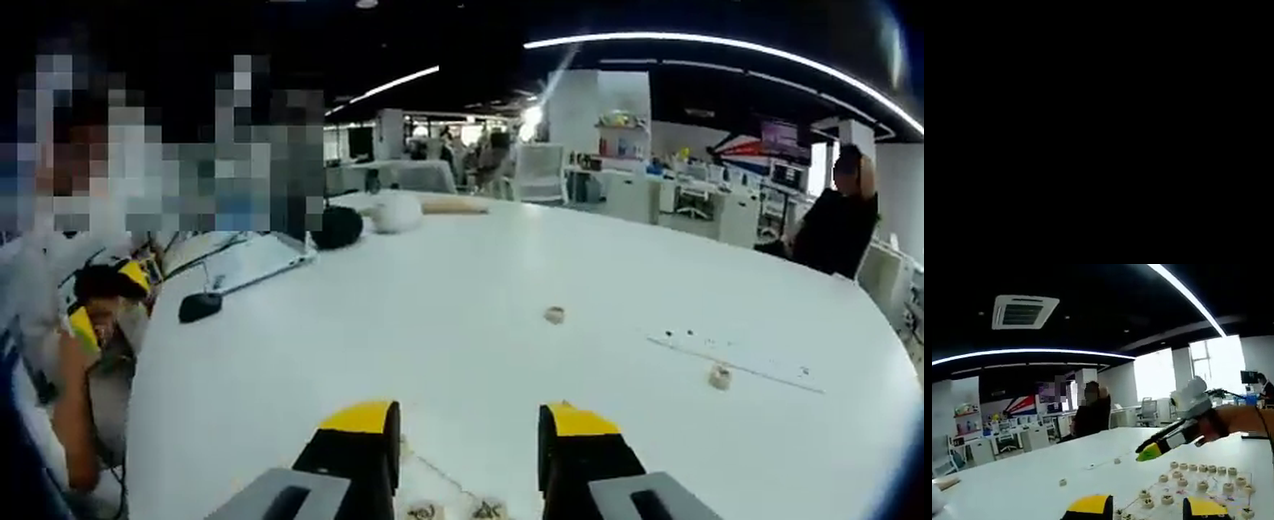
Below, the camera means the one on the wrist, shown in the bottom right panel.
Camera-wise, the chessboard at <1190, 492> or the spot at <1235, 454>, which is closer?
The chessboard at <1190, 492>

Need the farther of the spot at <1155, 358> and the white table at <1018, 494> from the camera.
The spot at <1155, 358>

Does the spot at <1204, 506> lie farther from the camera than the spot at <1266, 343>?
Nope

checking depth order, the spot at <1060, 462> or the spot at <1133, 422> nearer the camera?
The spot at <1060, 462>

